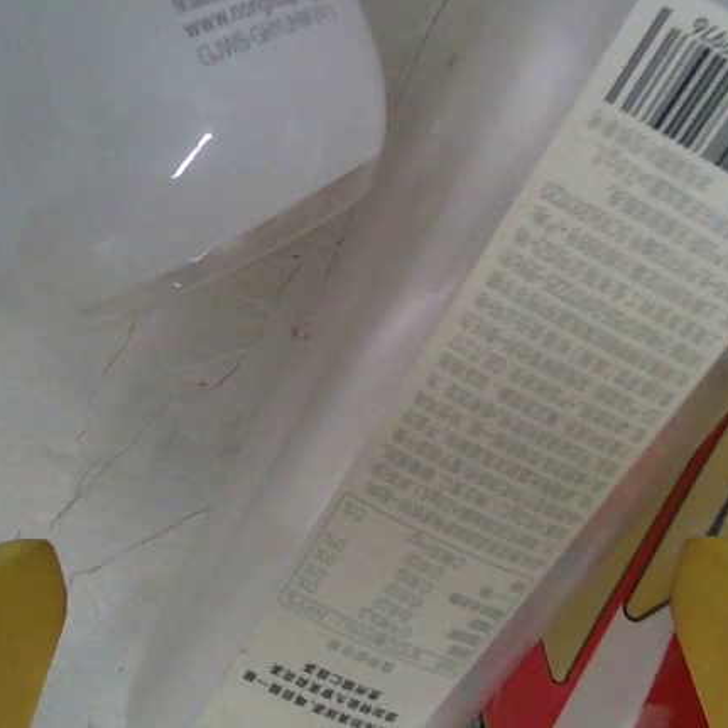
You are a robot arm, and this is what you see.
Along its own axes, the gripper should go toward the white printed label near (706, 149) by 0.04 m to the right and 0.06 m up.
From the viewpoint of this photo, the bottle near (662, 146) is 0.07 m away.
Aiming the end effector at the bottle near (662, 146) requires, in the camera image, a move up.
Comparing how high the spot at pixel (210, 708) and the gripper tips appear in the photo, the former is lower.
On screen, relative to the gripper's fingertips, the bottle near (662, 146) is higher.
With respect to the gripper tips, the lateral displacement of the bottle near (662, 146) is 0.03 m to the right.
